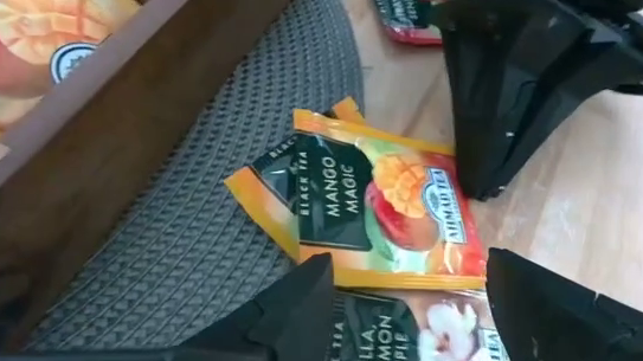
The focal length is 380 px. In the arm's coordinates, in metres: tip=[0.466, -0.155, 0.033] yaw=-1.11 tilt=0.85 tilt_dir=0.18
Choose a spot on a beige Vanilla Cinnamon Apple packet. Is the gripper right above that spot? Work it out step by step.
Beige Vanilla Cinnamon Apple packet: pixel (404, 349)
Where the gripper would land: (378, 281)
Gap right in the picture: about 0.009 m
Gap up in the picture: about -0.021 m
Picture right, in the arm's axes = (cos(yaw), sin(yaw)) = (cos(-1.11), sin(-1.11)) = (0.445, -0.896)
Picture up, in the arm's axes = (-sin(yaw), cos(yaw)) = (0.896, 0.445)
Move = gap right * picture right + gap up * picture up = 0.009 * (0.445, -0.896) + (-0.021) * (0.896, 0.445) = (-0.015, -0.017) m
Goal = tip + move = (0.466, -0.155) + (-0.015, -0.017) = (0.451, -0.172) m
Length of the move = sqrt((-0.015)^2 + (-0.017)^2) = 0.023 m
Lined up (within 0.02 m)? 0.023 >= 0.02, so no
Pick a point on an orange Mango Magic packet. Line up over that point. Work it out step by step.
Orange Mango Magic packet: pixel (366, 202)
Where the gripper would land: (378, 281)
Gap right in the picture: about -0.004 m
Gap up in the picture: about 0.030 m
Picture right, in the arm's axes = (cos(yaw), sin(yaw)) = (cos(-1.11), sin(-1.11)) = (0.445, -0.896)
Picture up, in the arm's axes = (-sin(yaw), cos(yaw)) = (0.896, 0.445)
Move = gap right * picture right + gap up * picture up = -0.004 * (0.445, -0.896) + 0.030 * (0.896, 0.445) = (0.025, 0.017) m
Goal = tip + move = (0.466, -0.155) + (0.025, 0.017) = (0.491, -0.138) m
Length of the move = sqrt(0.025^2 + 0.017^2) = 0.030 m
Already lined up (within 0.02 m)? 0.030 >= 0.02, so no
